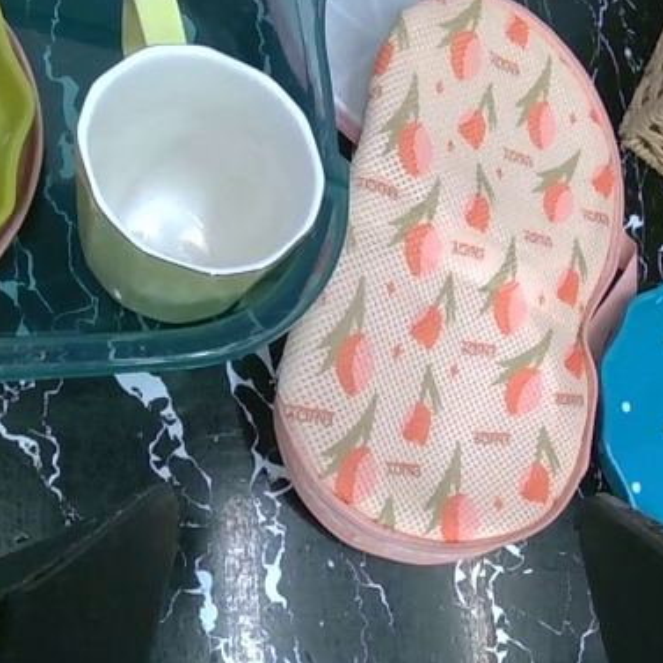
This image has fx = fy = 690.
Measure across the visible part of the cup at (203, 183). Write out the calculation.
Actual size ≈ 8.4 cm
Edges: (76, 183), (324, 183)
Size in the image = 324 - 76 = 248 px
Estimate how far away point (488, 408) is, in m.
0.36
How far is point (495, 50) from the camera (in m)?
0.38
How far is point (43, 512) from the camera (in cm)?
30.0
